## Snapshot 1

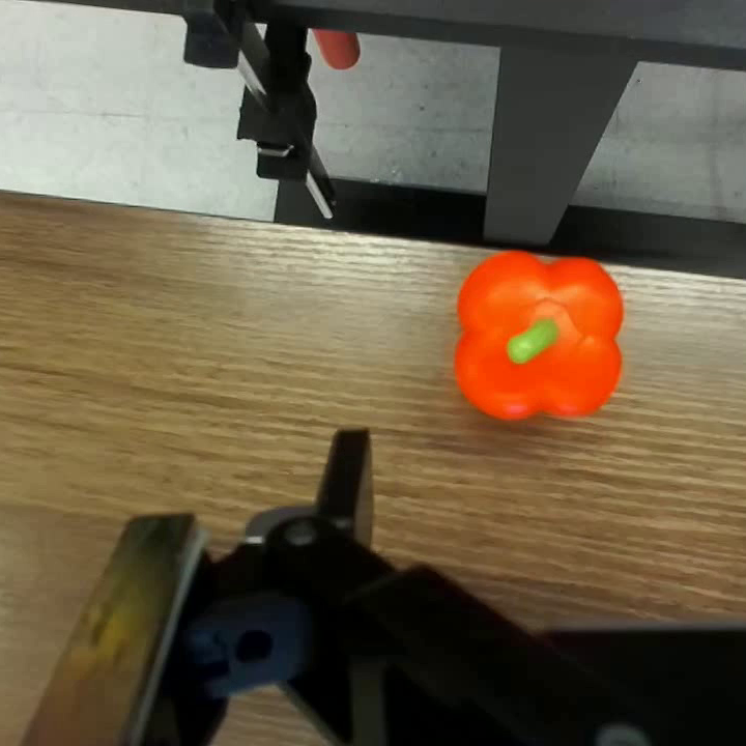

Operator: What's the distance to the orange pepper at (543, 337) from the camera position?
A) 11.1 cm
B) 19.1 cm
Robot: B
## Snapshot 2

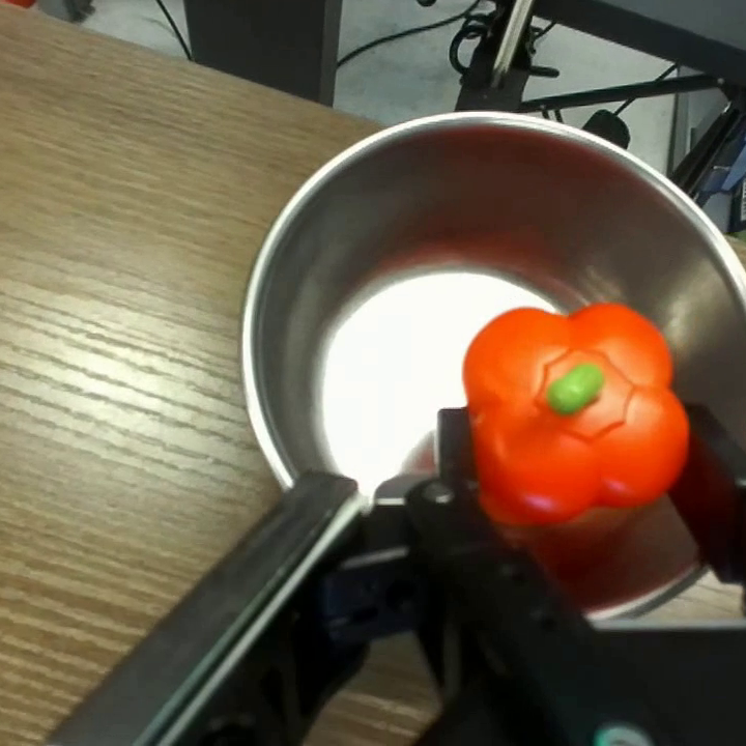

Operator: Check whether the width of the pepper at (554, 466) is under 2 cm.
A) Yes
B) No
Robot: B
